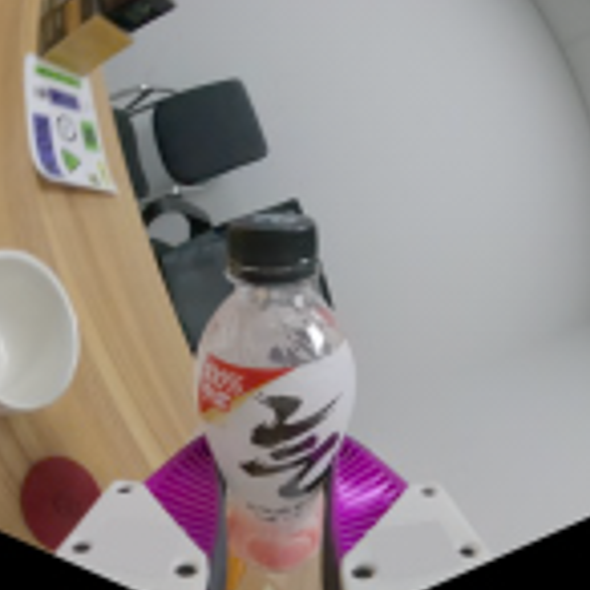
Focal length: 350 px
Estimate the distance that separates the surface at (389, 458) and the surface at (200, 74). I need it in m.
Somewhere around 1.9 m.
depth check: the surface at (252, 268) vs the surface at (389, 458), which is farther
The surface at (389, 458) is more distant.
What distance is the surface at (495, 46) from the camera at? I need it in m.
About 1.2 m.
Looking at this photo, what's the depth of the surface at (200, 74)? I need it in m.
Around 1.4 m.
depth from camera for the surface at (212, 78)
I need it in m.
1.4 m.
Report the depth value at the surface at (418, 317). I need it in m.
Roughly 1.6 m.
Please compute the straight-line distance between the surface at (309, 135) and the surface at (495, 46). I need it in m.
Approximately 1.1 m.
